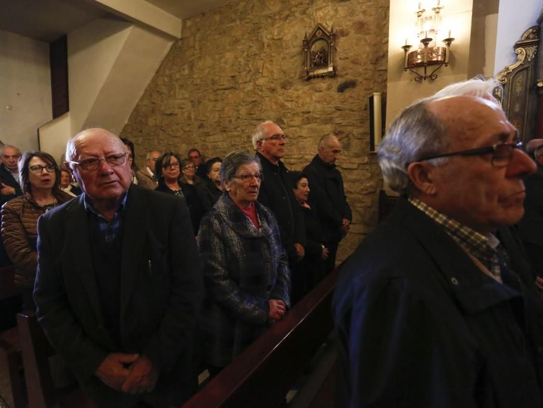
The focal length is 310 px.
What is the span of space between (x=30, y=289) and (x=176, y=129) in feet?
14.7

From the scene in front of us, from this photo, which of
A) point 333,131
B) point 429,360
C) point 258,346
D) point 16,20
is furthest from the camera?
point 16,20

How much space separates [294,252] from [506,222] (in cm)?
155

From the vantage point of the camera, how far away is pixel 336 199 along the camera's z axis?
9.87 ft

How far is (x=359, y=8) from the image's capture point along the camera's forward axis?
4.02 metres

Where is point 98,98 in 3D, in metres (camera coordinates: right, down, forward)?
(-3.14, -1.91, 5.52)

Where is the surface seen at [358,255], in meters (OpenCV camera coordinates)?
(0.23, 0.14, 0.81)

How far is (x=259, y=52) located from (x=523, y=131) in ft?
11.9

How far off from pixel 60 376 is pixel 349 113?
400cm

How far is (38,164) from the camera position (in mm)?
1936

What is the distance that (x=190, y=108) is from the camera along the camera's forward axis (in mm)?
5689

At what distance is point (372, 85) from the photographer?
4022 mm

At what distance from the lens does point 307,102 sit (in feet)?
14.7

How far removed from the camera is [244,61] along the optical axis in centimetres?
502

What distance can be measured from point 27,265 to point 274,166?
175 centimetres

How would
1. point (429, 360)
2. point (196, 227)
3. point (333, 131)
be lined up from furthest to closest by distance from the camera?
1. point (333, 131)
2. point (196, 227)
3. point (429, 360)

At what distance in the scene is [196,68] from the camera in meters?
5.53

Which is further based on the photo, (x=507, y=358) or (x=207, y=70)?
(x=207, y=70)

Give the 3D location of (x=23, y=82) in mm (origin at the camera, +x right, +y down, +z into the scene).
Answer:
(-4769, -2324, 5826)

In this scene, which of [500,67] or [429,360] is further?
[500,67]

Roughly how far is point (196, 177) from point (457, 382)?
3191mm

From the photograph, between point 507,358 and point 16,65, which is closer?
point 507,358

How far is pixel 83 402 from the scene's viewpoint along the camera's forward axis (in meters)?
1.50
